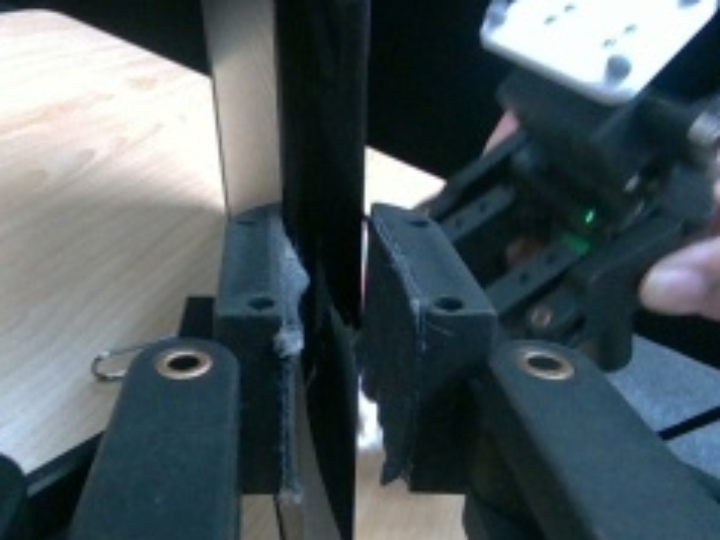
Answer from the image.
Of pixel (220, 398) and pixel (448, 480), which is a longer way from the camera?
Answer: pixel (448, 480)
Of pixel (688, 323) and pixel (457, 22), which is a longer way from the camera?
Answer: pixel (688, 323)
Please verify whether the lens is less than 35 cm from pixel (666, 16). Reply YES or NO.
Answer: YES
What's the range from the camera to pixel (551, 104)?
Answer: 20.2 cm
